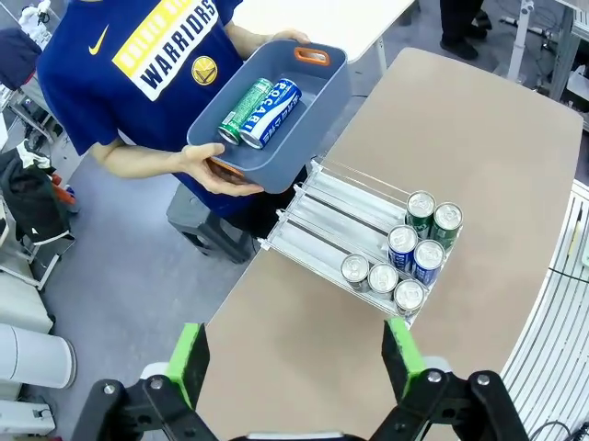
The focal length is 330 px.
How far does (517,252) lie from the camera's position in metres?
0.593

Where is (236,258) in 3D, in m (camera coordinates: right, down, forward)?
(-0.311, 0.191, 1.727)

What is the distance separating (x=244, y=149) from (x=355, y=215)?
0.292 m

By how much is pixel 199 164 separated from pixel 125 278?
1.807 m

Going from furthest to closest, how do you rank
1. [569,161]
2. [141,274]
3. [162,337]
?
[141,274] > [162,337] > [569,161]

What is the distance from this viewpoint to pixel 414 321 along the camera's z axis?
613mm

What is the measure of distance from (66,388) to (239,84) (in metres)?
2.426

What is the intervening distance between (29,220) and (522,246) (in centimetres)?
258.7

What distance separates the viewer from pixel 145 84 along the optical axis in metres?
0.529

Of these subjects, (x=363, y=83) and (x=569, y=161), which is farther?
(x=363, y=83)

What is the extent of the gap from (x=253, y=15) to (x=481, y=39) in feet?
5.922

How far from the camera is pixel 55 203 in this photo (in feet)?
6.415

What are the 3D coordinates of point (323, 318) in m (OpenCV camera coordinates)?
(0.057, 0.200, 0.670)

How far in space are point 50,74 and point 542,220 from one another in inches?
40.86

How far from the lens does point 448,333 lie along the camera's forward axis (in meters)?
0.583

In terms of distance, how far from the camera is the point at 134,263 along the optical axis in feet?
6.574

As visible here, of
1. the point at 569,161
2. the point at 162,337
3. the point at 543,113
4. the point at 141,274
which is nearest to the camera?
the point at 569,161

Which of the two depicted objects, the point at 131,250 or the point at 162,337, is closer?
the point at 162,337

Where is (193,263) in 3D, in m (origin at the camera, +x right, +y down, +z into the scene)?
(-0.600, 0.240, 1.878)

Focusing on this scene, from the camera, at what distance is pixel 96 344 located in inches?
72.30

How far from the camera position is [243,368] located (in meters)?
0.675

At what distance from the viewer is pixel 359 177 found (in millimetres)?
768
